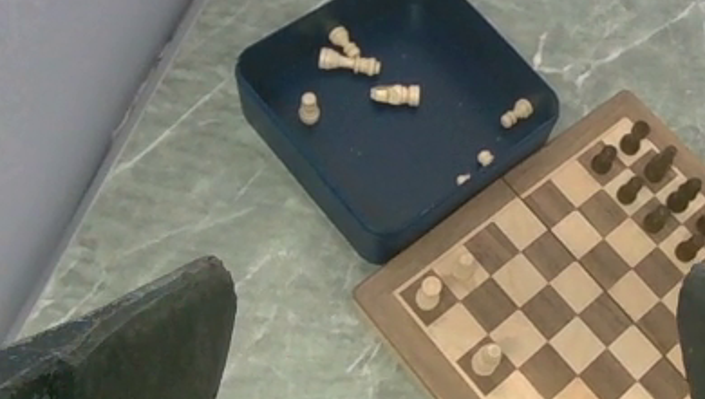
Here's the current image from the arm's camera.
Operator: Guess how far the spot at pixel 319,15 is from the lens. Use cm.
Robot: around 61.4 centimeters
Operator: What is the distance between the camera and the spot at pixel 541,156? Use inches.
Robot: around 23.4 inches
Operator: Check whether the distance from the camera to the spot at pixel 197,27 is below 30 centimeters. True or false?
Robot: false
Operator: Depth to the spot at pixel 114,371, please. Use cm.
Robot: around 10.8 centimeters
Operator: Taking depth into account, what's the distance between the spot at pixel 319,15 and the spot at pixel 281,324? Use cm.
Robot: around 23.6 centimeters
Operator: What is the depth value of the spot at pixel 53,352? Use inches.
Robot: around 4.0 inches
